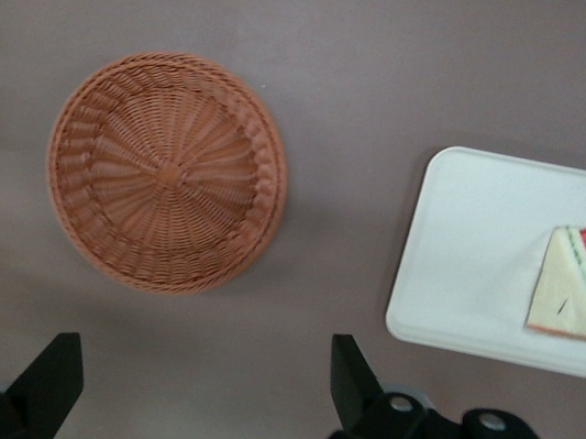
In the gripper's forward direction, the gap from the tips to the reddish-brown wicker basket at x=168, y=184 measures 401 mm.
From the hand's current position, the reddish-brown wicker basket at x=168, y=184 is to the left.
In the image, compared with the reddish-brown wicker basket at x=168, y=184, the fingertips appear lower.
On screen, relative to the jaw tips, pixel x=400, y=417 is lower.
